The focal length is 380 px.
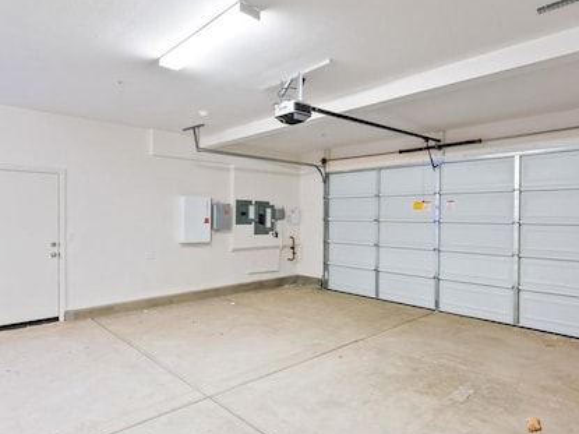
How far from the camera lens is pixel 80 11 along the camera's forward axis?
2635 mm

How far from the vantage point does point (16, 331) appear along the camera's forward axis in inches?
195

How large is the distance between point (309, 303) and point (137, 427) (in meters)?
3.94

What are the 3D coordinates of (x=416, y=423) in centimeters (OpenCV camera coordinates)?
(90, 144, 262)

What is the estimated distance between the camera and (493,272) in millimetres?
5287

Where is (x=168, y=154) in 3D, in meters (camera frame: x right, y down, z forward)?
(-1.94, -1.02, 6.29)

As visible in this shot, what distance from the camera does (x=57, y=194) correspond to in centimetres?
536

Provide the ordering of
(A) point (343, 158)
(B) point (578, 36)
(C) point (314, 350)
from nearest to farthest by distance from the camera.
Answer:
1. (B) point (578, 36)
2. (C) point (314, 350)
3. (A) point (343, 158)

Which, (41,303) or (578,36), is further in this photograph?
(41,303)

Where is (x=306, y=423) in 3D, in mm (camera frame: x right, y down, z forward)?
(125, 1431, 2649)

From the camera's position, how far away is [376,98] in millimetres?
3944

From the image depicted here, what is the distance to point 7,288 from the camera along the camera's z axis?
502 centimetres

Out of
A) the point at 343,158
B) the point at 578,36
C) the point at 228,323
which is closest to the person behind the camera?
the point at 578,36

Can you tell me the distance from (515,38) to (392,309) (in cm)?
429

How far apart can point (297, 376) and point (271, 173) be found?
16.1ft

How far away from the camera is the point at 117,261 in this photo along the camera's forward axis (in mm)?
5871

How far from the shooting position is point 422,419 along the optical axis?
2.67 meters

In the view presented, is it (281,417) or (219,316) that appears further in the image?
(219,316)

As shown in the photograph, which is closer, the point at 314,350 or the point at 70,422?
the point at 70,422

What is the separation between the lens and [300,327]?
16.3 feet

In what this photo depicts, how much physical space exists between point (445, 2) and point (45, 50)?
10.3 ft

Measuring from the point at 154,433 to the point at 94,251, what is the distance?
12.3 ft

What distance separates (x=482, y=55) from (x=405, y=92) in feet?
2.50
